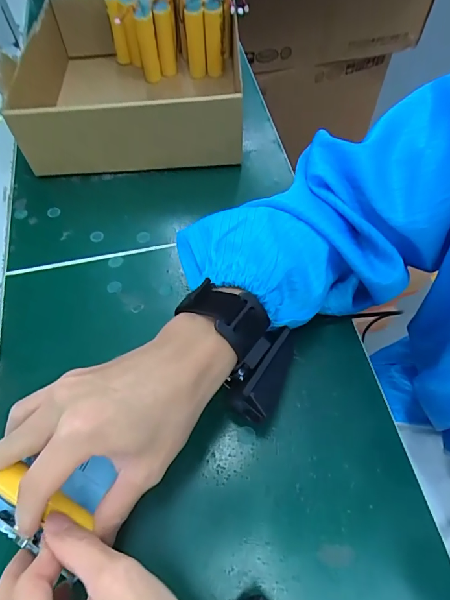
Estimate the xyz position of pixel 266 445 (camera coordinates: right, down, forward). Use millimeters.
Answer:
(30, 107, 282)

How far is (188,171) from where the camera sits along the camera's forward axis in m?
0.434

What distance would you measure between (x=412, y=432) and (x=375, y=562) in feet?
0.489

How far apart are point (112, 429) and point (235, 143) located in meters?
0.315

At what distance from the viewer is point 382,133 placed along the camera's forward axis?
284 millimetres

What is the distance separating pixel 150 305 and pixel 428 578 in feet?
0.907

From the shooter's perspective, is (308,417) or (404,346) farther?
(404,346)

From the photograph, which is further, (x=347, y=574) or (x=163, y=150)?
(x=163, y=150)

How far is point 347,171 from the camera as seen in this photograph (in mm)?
285

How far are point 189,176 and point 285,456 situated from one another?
303 millimetres

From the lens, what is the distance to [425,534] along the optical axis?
25.2 centimetres

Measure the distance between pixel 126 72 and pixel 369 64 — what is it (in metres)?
1.045

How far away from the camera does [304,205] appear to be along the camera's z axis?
281 millimetres

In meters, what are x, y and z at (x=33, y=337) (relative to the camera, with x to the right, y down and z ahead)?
(-0.165, 0.033, 0.329)

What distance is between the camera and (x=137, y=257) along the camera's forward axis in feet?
1.229

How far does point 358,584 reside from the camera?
0.238 m

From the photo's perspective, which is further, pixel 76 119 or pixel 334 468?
pixel 76 119

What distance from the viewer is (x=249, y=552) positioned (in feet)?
0.808

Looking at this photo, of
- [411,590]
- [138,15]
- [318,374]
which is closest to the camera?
[411,590]

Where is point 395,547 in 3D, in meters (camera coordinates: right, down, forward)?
(0.109, 0.160, 0.248)

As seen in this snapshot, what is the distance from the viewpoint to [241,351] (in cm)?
24.6

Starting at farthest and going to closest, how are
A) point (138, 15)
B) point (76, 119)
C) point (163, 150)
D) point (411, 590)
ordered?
point (138, 15), point (163, 150), point (76, 119), point (411, 590)

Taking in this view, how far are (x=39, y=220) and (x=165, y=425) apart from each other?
0.287m
